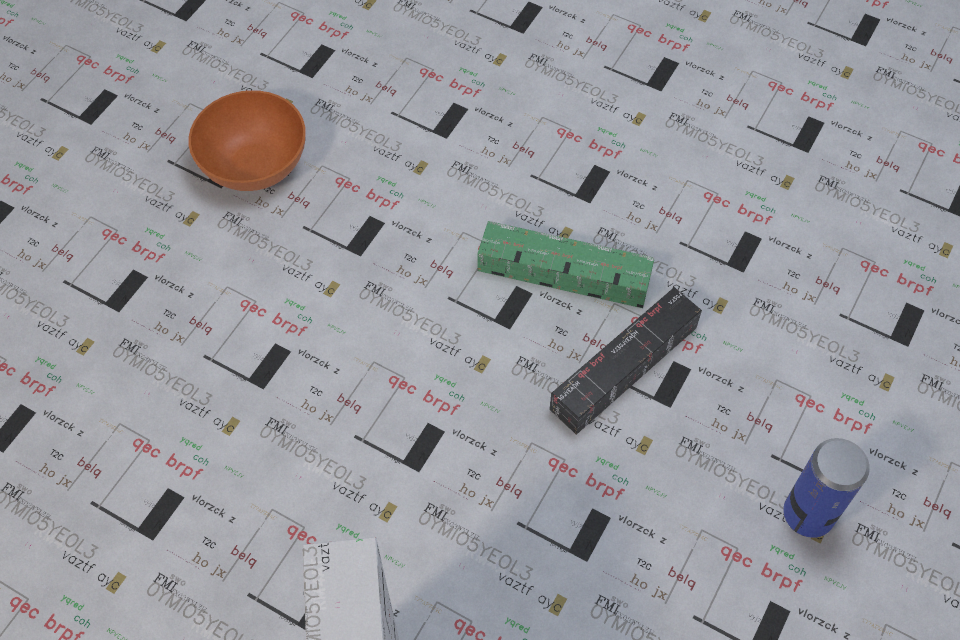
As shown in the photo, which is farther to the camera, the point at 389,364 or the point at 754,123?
the point at 754,123

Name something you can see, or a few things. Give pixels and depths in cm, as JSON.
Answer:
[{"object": "box", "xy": [565, 264], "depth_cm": 135.0}, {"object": "bowl", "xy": [247, 140], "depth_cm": 148.0}]

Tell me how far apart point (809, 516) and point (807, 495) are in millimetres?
35

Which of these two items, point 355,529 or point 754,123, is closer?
point 355,529

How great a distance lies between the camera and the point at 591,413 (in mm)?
1275

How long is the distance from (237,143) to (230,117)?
1.26 inches

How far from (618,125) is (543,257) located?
242 mm

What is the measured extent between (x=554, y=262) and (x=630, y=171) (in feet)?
0.611

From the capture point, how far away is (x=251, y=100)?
1464 millimetres

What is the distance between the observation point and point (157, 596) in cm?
120.3

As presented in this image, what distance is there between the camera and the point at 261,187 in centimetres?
140.9

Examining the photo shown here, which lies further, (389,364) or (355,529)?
(389,364)

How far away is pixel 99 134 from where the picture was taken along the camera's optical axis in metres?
1.492

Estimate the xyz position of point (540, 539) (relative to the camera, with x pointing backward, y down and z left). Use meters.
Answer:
(-1.231, 0.222, -0.061)

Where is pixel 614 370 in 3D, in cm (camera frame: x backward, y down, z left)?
(-128.0, 5.3, -14.2)

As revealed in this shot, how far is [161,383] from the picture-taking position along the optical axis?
1321mm

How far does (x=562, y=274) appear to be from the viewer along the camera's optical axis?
53.11 inches

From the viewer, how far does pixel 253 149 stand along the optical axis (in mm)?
1474
